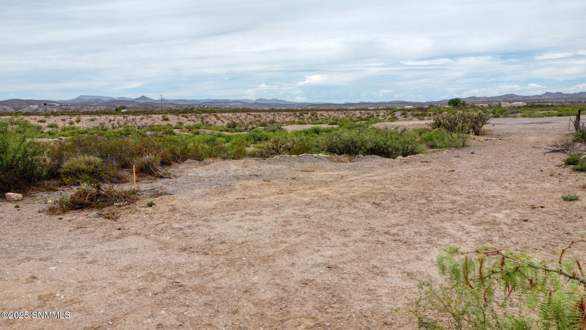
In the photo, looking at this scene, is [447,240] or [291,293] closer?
[291,293]

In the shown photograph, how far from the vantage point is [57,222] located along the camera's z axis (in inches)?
265

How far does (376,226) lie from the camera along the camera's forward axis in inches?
252

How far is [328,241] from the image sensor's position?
18.8 feet

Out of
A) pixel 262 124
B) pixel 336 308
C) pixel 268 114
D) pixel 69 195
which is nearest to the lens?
pixel 336 308

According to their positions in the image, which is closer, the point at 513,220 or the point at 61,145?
the point at 513,220

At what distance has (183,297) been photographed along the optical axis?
163 inches

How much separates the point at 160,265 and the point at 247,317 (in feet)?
5.57

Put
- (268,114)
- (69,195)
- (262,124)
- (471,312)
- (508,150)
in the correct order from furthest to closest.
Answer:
1. (268,114)
2. (262,124)
3. (508,150)
4. (69,195)
5. (471,312)

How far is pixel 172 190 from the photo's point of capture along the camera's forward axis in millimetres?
8930

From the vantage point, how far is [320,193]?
8602mm

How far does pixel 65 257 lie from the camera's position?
17.0 ft

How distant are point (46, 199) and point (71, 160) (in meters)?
1.64

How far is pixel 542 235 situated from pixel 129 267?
5.67 metres

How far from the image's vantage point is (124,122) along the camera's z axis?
45031 mm

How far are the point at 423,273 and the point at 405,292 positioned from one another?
54 cm

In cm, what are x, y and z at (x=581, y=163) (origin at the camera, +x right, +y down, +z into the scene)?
(704, -4, 978)

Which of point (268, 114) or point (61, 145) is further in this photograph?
point (268, 114)

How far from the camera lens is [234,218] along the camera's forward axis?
691 centimetres

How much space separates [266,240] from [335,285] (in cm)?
166

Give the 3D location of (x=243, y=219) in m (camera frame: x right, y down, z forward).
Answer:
(-0.84, 0.92, 6.83)

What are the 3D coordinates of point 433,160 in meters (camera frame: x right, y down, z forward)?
(4.61, -0.14, 13.18)

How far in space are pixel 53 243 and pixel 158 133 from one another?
74.4 feet
